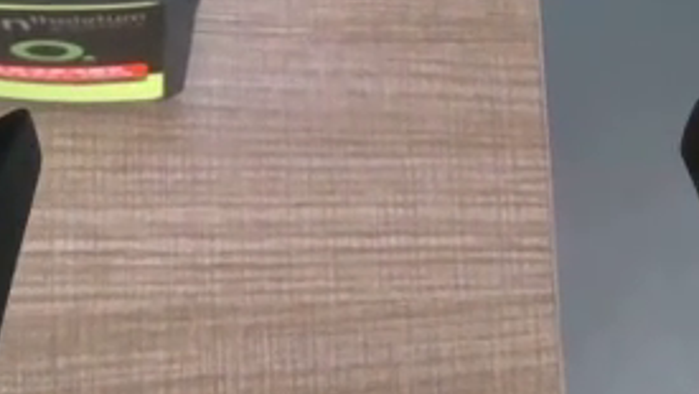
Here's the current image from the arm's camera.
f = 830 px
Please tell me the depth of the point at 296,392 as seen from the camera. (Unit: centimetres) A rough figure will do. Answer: It's roughly 25 cm from the lens.
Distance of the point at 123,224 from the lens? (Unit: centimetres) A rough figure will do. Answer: 24 cm or so.
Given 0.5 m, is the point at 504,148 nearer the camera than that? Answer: Yep
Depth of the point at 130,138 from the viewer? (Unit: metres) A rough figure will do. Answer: 0.25 m from the camera.
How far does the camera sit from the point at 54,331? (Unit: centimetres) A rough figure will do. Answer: 24 cm.
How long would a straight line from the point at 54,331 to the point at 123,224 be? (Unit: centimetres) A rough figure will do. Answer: approx 4 cm
